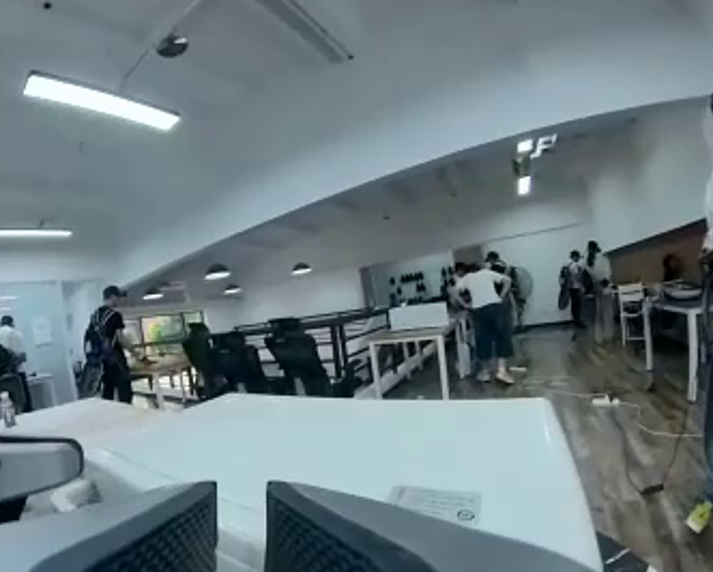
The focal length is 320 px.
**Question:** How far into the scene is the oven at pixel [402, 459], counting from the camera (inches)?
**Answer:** about 8.7 in

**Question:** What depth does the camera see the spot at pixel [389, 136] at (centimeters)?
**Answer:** about 284.1 cm

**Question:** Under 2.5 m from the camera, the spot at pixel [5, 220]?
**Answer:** nope

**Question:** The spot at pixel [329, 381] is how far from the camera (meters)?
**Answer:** about 2.408 m

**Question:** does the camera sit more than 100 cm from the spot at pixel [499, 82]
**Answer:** yep

